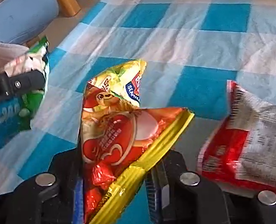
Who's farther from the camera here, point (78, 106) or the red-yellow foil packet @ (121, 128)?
point (78, 106)
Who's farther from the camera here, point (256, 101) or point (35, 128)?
point (35, 128)
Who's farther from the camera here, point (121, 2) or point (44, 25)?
point (44, 25)
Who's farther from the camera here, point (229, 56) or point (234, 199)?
point (229, 56)
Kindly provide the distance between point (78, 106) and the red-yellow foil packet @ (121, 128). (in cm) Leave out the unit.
17.4
